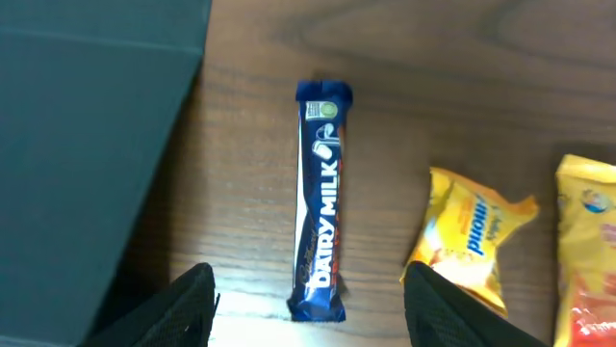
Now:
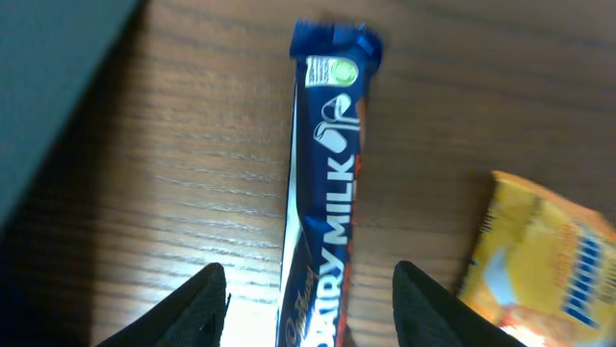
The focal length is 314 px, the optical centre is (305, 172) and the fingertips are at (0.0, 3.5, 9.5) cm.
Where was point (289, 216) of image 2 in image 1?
[298, 202]
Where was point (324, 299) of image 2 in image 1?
[323, 249]
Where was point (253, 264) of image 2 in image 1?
[276, 236]
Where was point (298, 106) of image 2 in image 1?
[302, 131]
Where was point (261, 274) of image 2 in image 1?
[281, 242]
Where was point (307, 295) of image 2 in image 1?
[312, 247]
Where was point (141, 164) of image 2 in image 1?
[199, 172]
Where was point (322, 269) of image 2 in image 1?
[320, 230]
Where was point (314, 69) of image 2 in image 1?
[310, 109]
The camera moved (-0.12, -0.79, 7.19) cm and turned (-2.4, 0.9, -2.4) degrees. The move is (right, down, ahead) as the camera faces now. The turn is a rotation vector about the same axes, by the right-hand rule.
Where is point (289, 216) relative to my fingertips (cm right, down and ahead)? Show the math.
In image 1: (298, 202)
Lens distortion: small
With the camera's turn undone = (298, 202) rotated by (2.4, -0.9, 2.4) degrees = (292, 188)
Disparity in y = 188 - 216 = -28 px
Pixels from centre = 188 - 172 = 16 px
Depth = (focal length * move down - pixels from centre * move ahead) / disparity = (314 * (-0.79) - 16 * 7.19) / (-28) = (-248.06 - 115.04) / (-28) = -363.1 / (-28) = 13.0 cm
Right of the camera = (x - centre x) * depth / focal length = (289 - 305) * 13.0 / 314 = -0.7 cm
Down from the camera = (y - centre y) * depth / focal length = (216 - 172) * 13.0 / 314 = 1.8 cm
From the fingertips = (right, down, depth) - fingertips = (-0.7, 1.8, 13.0) - (0.0, 3.5, 9.5) = (-0.7, -1.7, 3.5) cm
If I closed now, would that point be between the fingertips? no
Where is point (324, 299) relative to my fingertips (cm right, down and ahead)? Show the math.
In image 1: (323, 249)
Lens distortion: small
With the camera's turn undone = (323, 249) rotated by (2.4, -0.9, 2.4) degrees = (315, 236)
Disparity in y = 236 - 299 = -63 px
Pixels from centre = 236 - 172 = 64 px
Depth = (focal length * move down - pixels from centre * move ahead) / disparity = (314 * (-0.79) - 64 * 7.19) / (-63) = (-248.06 - 460.16) / (-63) = -708.22 / (-63) = 11.2 cm
Right of the camera = (x - centre x) * depth / focal length = (324 - 305) * 11.2 / 314 = 0.7 cm
Down from the camera = (y - centre y) * depth / focal length = (299 - 172) * 11.2 / 314 = 4.5 cm
From the fingertips = (right, down, depth) - fingertips = (0.7, 4.5, 11.2) - (0.0, 3.5, 9.5) = (0.7, 1.0, 1.7) cm
If I closed now, would that point be between the fingertips? maybe
